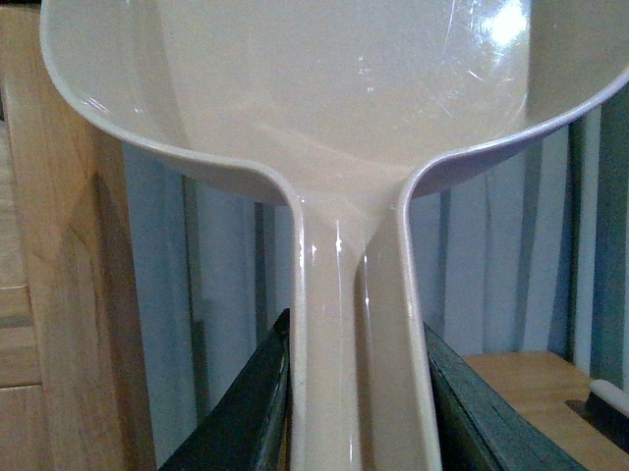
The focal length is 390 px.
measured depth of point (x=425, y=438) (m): 0.07
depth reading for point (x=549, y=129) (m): 0.10
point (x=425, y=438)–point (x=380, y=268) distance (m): 0.04
